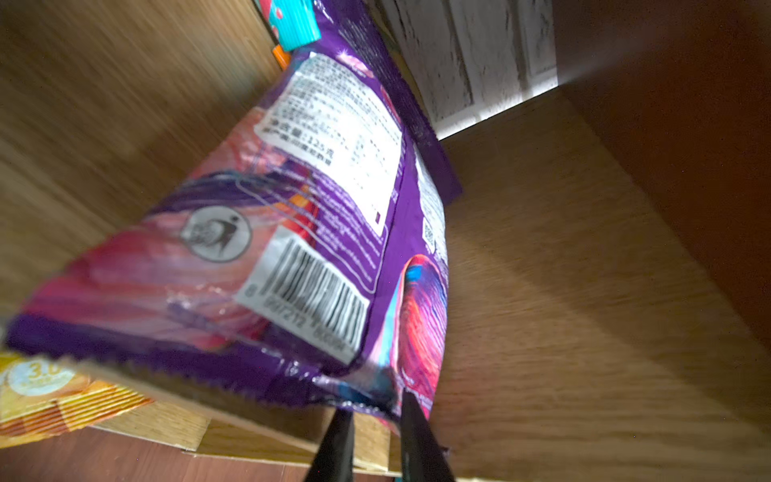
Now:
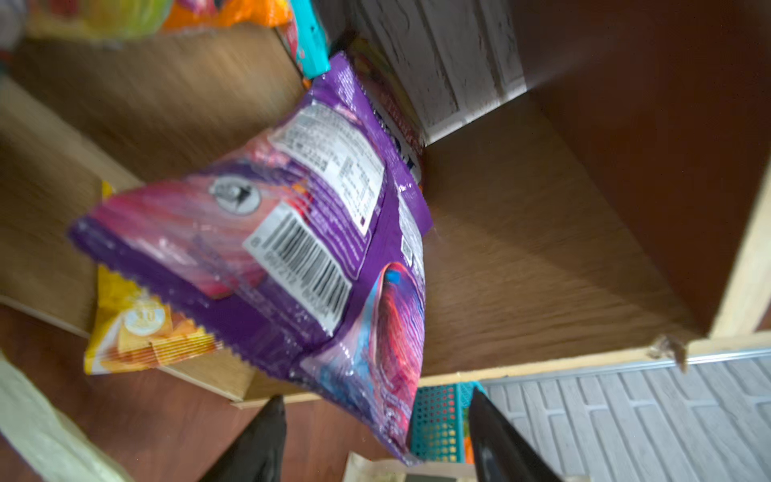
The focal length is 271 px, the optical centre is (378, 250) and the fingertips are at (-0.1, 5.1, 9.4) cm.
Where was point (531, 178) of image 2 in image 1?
[570, 201]
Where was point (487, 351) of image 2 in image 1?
[517, 453]
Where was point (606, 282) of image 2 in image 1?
[696, 376]
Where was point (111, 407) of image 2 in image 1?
out of view
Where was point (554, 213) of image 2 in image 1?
[607, 254]
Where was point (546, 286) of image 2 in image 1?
[602, 365]
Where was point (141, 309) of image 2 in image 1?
[37, 361]
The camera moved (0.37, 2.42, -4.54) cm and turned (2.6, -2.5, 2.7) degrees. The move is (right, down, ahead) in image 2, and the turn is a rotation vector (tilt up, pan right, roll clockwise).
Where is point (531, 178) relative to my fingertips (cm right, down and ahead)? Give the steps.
In image 1: (570, 201)
Lens distortion: small
With the camera's turn undone = (570, 201) rotated by (-2.6, 2.5, -2.7) degrees = (584, 203)
Parallax in x = 584 - 531 = 53 px
Pixels from centre = 584 - 378 = 206 px
Depth = (focal length * move right - pixels from centre * move ahead) / parallax = (271 * 0.37 - 206 * (-4.54)) / 53 = (100.27 - (-935.24)) / 53 = 1035.51 / 53 = 19.5 cm
Right of the camera: about 11.0 cm
Down from the camera: about -4.9 cm
From the fingertips = (right, down, depth) - fingertips = (11.0, -4.9, 19.5) - (-0.1, 5.1, 9.4) = (11.1, -10.0, 10.1) cm
Between the fingers? no
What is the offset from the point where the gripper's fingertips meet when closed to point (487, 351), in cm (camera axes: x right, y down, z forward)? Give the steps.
In image 1: (517, 453)
Lens distortion: small
With the camera's turn undone = (517, 453) rotated by (-2.6, 2.5, -2.7) degrees = (548, 471)
Parallax in y = 471 - 351 = 120 px
Pixels from centre = 471 - 250 = 221 px
Depth = (focal length * move down - pixels from centre * move ahead) / parallax = (271 * 2.42 - 221 * (-4.54)) / 120 = (655.82 - (-1003.34)) / 120 = 1659.16 / 120 = 13.8 cm
Right of the camera: about 5.6 cm
Down from the camera: about 4.8 cm
From the fingertips = (right, down, depth) - fingertips = (5.6, 4.8, 13.8) - (-0.1, 5.1, 9.4) = (5.7, -0.3, 4.4) cm
Between the fingers? no
